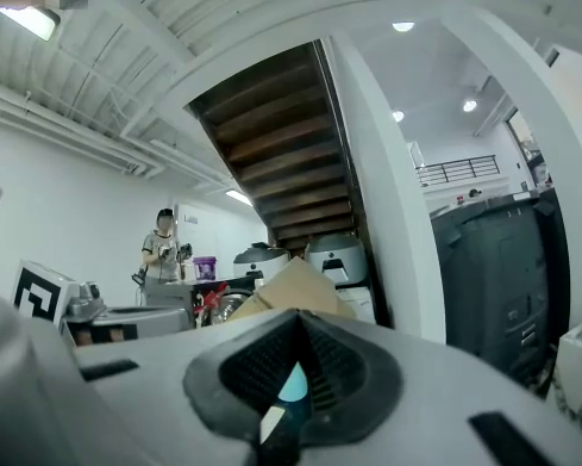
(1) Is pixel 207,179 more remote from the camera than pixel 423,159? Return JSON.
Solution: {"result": false}
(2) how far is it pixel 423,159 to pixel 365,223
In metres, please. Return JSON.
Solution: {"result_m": 5.17}
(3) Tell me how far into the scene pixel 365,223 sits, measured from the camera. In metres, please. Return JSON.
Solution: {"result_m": 2.28}
